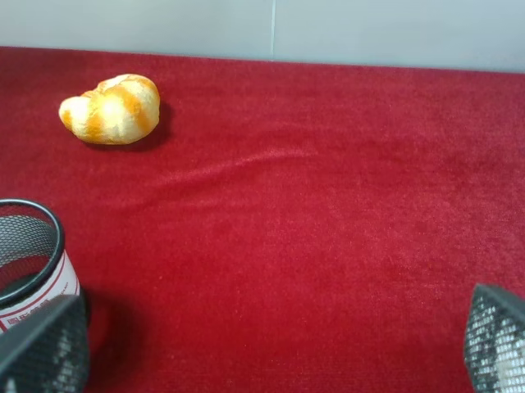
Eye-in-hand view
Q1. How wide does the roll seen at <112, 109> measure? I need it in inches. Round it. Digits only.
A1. 4

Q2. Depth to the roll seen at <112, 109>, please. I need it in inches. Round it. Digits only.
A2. 21

